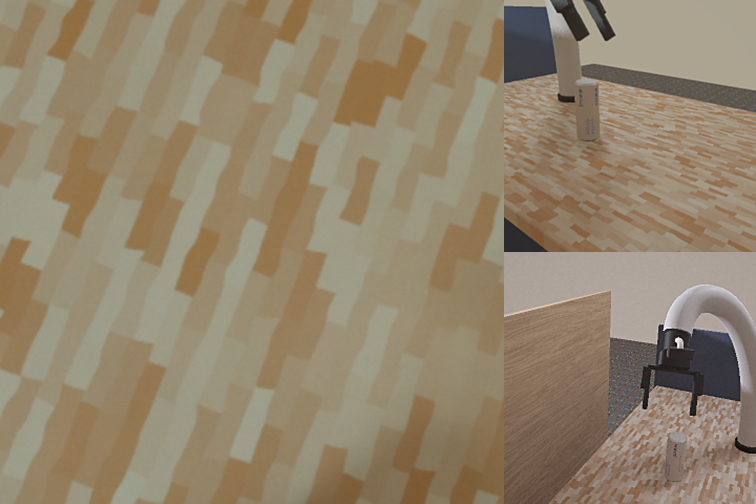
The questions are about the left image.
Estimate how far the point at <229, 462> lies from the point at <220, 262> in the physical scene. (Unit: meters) 0.089 m.
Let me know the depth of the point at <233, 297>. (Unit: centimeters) 38.3 cm.
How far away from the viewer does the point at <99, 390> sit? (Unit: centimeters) 38.2 cm.
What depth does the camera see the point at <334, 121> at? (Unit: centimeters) 39.4 cm.
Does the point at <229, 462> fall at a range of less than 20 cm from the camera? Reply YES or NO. NO.
